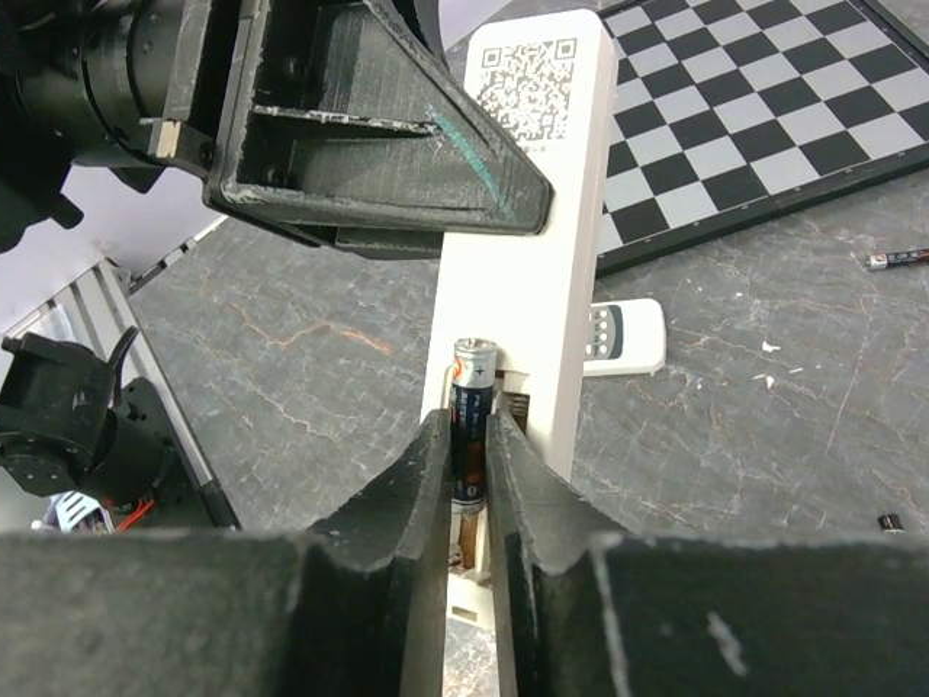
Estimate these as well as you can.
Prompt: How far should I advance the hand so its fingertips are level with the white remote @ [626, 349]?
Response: Roughly 184 mm ahead of the tips.

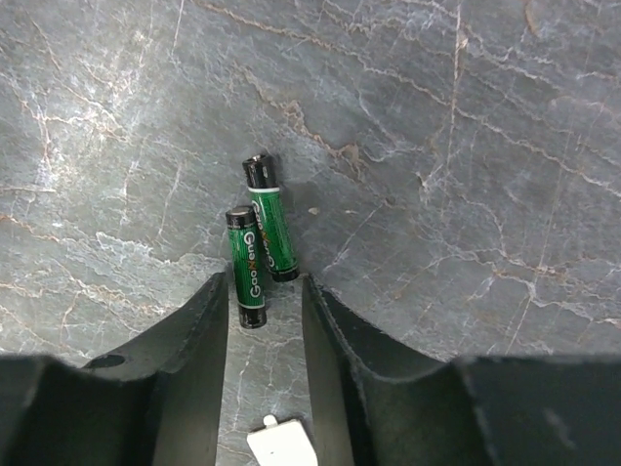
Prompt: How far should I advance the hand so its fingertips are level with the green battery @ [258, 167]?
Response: Roughly 20 mm ahead of the tips.

